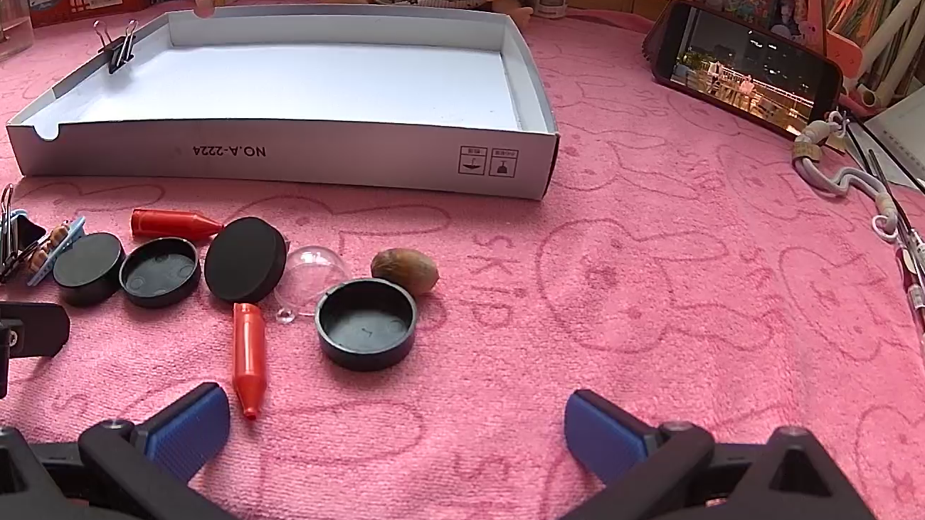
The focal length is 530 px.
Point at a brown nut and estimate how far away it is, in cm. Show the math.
Position in the image: (405, 269)
Endpoints: (376, 254), (435, 283)
Size in the image = sqrt((435 - 376)^2 + (283 - 254)^2) = 66 px
Real size: about 2.4 cm
Distance = focal length * real size / size in the image = 530 * 2.4 / 66 = 19.3 cm
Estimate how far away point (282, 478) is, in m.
0.14
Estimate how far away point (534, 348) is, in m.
0.18
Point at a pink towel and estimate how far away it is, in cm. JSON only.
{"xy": [656, 312], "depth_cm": 19.2}
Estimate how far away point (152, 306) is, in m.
0.18
